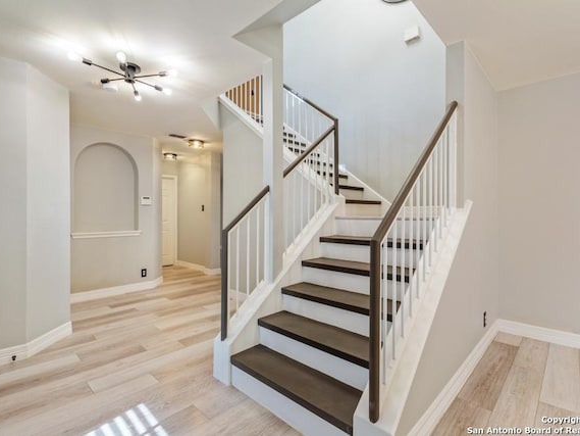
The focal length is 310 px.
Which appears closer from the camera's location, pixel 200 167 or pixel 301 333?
pixel 301 333

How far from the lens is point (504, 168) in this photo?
3144 mm

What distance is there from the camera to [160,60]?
8.46 ft

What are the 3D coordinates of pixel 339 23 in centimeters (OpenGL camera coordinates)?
(73, 283, -447)

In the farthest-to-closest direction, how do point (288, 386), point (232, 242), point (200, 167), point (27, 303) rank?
point (200, 167), point (232, 242), point (27, 303), point (288, 386)

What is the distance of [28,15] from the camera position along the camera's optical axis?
1934mm

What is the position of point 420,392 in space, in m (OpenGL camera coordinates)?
(0.69, -0.92, -1.62)

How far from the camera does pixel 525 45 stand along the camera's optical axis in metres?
2.32

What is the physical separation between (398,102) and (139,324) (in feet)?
13.1

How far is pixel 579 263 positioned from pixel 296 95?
11.1ft

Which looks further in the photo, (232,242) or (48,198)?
(232,242)

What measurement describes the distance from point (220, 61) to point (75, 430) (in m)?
2.77

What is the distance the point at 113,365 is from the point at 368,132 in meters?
3.77

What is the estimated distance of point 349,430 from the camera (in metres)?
1.49

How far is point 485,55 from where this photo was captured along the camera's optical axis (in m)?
2.47

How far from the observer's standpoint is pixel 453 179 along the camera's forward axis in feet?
7.45

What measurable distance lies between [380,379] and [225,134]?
369cm

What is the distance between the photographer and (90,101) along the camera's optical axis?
335 cm

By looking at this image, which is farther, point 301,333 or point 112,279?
point 112,279

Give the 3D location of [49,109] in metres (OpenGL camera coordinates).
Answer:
(-2.25, 1.01, -2.83)

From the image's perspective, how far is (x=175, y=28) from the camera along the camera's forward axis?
212cm

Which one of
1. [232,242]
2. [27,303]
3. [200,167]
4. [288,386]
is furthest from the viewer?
[200,167]

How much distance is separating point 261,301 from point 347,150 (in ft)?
8.88
